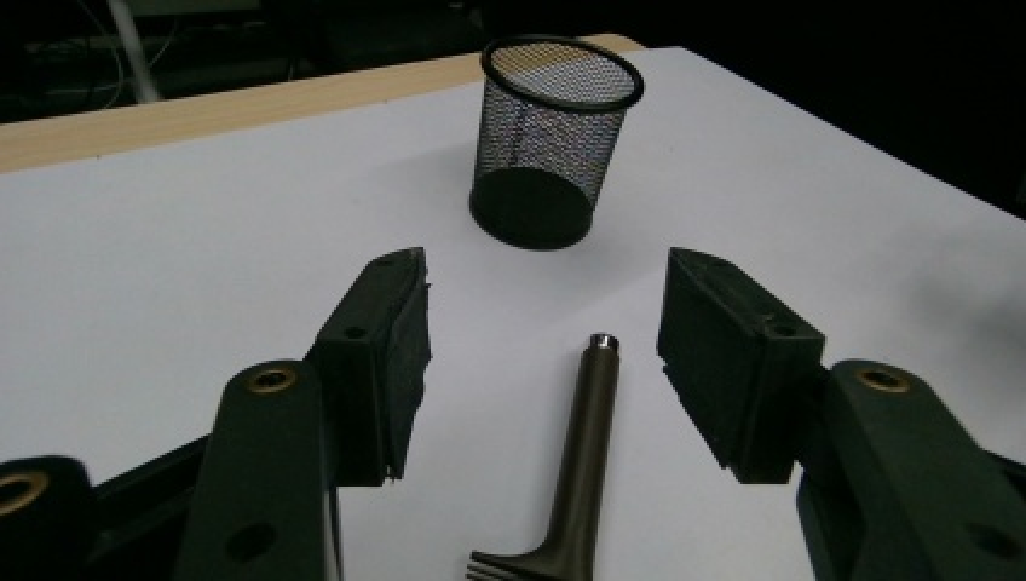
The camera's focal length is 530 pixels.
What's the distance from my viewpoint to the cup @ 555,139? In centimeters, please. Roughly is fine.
I'd say 28 centimeters.
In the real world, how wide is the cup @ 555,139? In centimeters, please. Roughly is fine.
It's about 8 centimeters across.
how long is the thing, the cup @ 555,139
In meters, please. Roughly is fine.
close to 0.13 meters
